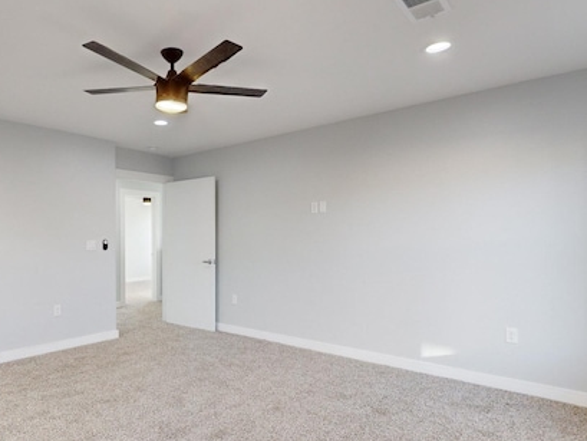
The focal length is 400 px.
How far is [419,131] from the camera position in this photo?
395 centimetres

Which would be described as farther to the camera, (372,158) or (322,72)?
(372,158)

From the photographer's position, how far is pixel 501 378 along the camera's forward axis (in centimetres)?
352

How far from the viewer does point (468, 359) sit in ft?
12.0

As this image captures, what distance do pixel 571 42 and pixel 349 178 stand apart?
1.99 meters

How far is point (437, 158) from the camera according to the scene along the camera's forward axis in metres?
3.87

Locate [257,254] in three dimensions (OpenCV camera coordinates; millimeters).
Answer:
(-476, 437, 4971)

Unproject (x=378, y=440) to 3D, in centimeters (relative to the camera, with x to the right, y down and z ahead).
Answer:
(50, 136, 254)

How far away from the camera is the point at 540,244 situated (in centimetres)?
343

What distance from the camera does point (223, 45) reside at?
1.92m

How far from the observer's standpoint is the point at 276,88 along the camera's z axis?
3.33m

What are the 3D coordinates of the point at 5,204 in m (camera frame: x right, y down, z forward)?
(-2.95, -0.16, 3.68)

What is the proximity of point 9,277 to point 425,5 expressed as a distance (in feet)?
13.8

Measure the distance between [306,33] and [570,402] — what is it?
325 cm

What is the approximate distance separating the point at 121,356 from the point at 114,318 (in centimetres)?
90

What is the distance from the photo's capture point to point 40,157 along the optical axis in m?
4.01

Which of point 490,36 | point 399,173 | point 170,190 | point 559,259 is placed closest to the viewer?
point 490,36

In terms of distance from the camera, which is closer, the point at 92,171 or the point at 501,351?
the point at 501,351

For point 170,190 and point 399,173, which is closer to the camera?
point 399,173

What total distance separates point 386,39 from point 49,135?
3580mm

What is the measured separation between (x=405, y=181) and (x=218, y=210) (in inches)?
96.4

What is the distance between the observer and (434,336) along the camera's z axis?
12.5 feet

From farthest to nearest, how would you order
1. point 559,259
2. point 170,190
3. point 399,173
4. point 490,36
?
point 170,190 → point 399,173 → point 559,259 → point 490,36
